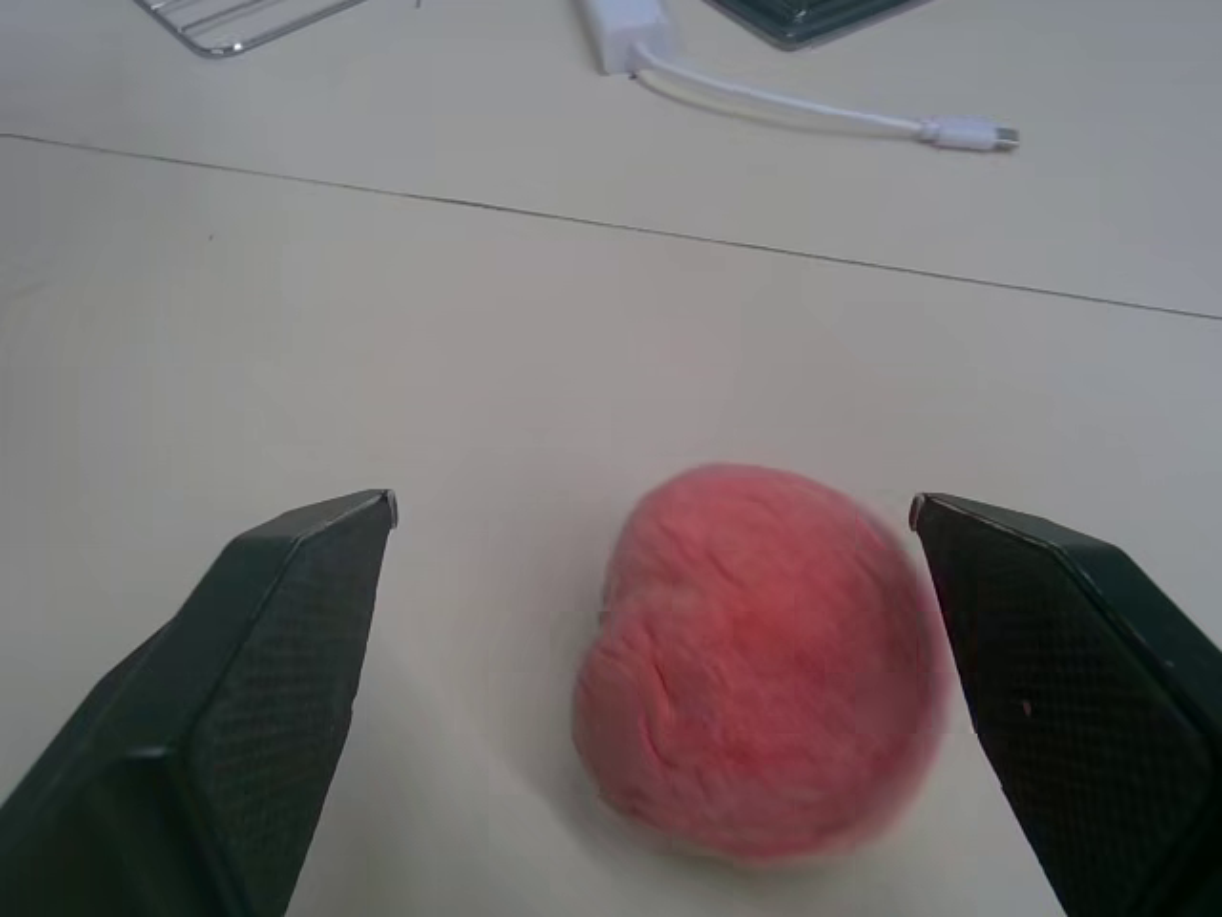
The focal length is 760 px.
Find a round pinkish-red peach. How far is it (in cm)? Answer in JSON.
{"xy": [764, 660], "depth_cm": 9.5}
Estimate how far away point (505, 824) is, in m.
0.120
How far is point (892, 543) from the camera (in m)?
0.107
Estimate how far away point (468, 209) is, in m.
0.253
